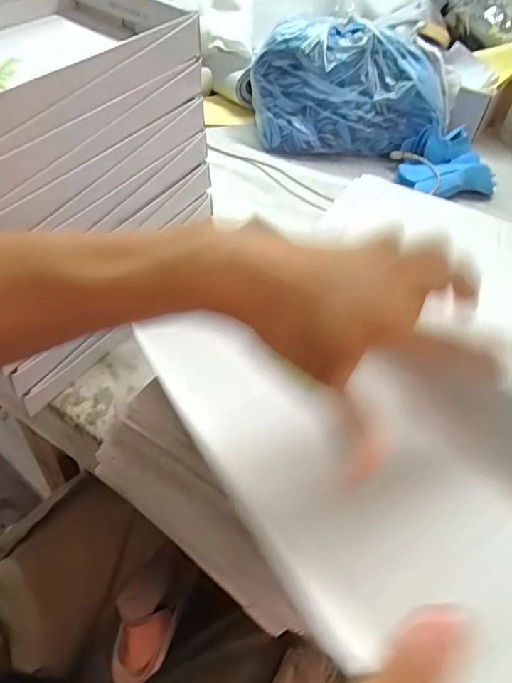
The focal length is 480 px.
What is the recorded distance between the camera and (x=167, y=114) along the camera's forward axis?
1.441 feet

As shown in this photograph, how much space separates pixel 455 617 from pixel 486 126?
40.16 inches

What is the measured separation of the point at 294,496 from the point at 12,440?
91.0 cm

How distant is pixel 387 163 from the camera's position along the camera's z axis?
2.763ft

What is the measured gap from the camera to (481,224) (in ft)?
1.756

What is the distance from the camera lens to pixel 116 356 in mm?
518

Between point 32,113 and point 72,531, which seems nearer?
point 32,113

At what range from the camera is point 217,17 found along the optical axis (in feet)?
3.196

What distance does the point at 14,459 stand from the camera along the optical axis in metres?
1.005

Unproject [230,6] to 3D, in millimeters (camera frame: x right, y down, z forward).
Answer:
(-52, -672, 959)

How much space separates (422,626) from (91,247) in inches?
8.85

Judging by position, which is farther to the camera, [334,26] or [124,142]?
[334,26]

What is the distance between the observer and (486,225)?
0.536 m

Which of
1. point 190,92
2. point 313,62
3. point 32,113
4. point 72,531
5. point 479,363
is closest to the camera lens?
point 479,363

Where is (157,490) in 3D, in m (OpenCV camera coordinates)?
(-0.073, 0.110, 0.353)

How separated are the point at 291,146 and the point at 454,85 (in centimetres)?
33.3

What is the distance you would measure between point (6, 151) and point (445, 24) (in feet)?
3.433

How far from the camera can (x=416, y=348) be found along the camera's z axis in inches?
10.37

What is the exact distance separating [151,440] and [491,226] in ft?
1.438

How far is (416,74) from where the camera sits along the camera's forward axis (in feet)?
2.593

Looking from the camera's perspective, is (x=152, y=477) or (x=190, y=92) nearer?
(x=152, y=477)

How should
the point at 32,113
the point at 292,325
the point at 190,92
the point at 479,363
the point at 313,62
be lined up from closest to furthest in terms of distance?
the point at 292,325, the point at 479,363, the point at 32,113, the point at 190,92, the point at 313,62

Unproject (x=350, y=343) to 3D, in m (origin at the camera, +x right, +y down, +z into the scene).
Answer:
(0.047, 0.001, 0.238)
